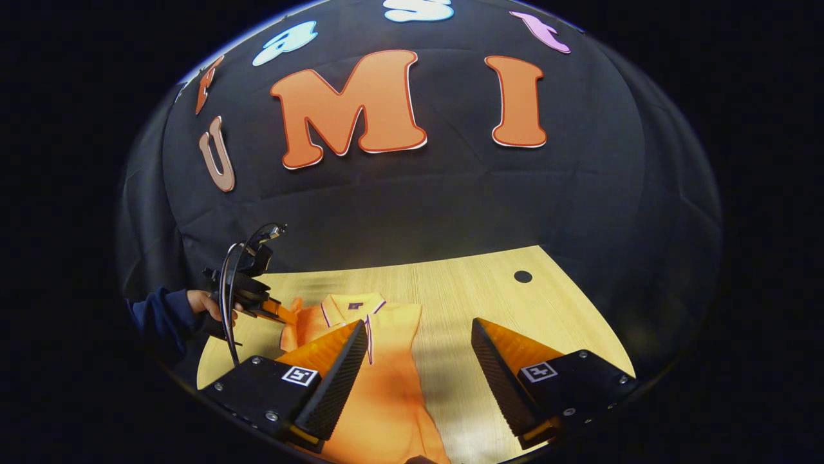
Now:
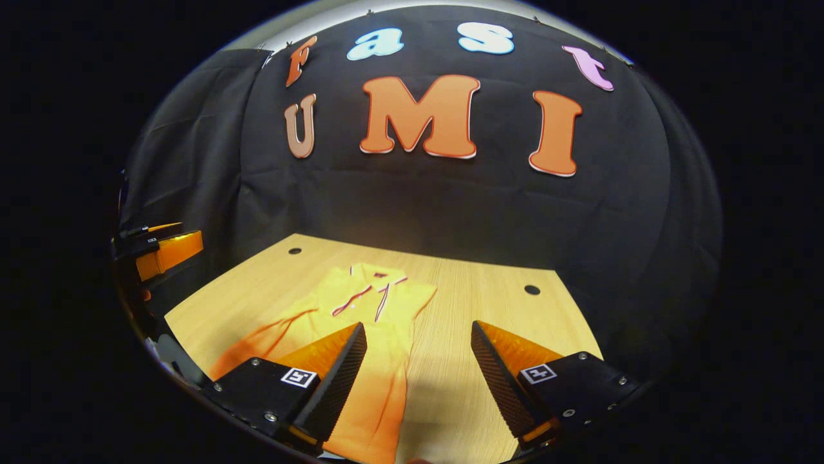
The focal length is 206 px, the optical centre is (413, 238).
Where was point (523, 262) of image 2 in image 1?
[504, 246]
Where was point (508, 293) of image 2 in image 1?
[499, 286]
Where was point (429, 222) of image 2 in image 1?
[390, 230]
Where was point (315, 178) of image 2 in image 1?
[250, 212]
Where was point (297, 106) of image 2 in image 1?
[207, 133]
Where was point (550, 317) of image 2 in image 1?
[552, 306]
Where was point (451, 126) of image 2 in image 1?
[389, 113]
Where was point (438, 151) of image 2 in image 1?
[379, 147]
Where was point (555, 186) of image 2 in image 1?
[526, 160]
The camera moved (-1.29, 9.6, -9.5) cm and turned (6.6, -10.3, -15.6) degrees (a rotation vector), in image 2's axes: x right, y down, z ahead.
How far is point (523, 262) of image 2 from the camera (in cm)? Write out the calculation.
Same point in image 1: (504, 246)
Lens distortion: too large to triangulate
Estimated depth ≈ 65.0 cm
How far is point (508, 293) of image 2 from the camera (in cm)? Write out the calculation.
Same point in image 1: (499, 286)
Lens distortion: too large to triangulate
Estimated depth ≈ 51.3 cm
